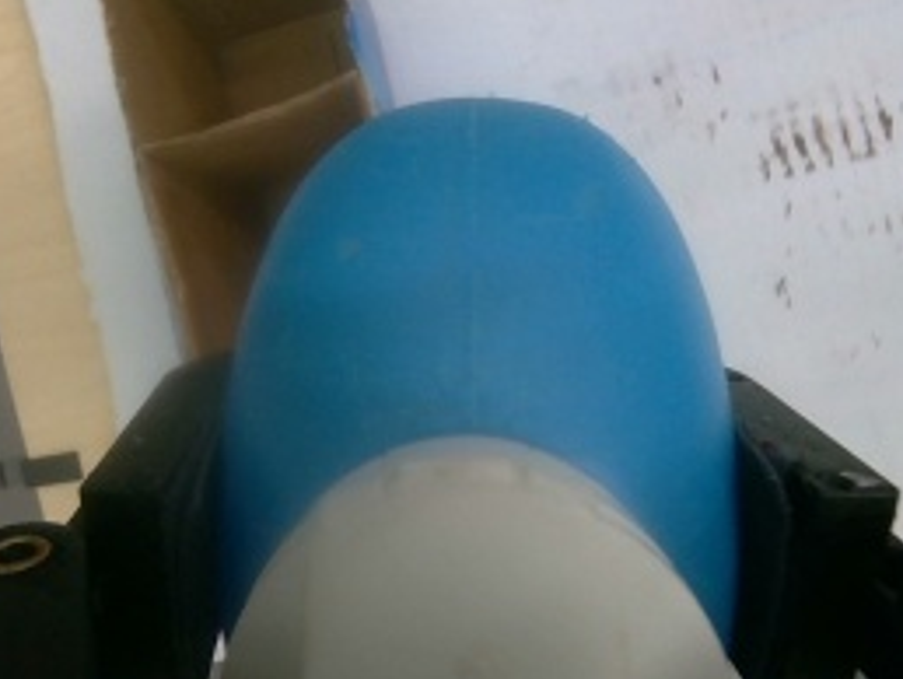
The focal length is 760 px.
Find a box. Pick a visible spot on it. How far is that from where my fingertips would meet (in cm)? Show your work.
Where the fingertips would meet: at (439, 404), depth ≈ 11.4 cm
Box: at (243, 47), depth ≈ 46.0 cm
Forward = object depth - fingertip depth = 46.0 - 11.4 = 34.6 cm
Right of the fingertips ≈ -9.0 cm
Down from the fingertips ≈ -19.4 cm
Distance = √(forward² + right² + down²) = √(34.6² + (-9.0)² + (-19.4)²) = 40.7 cm
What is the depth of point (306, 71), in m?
0.46
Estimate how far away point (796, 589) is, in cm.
7.4
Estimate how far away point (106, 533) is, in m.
0.07
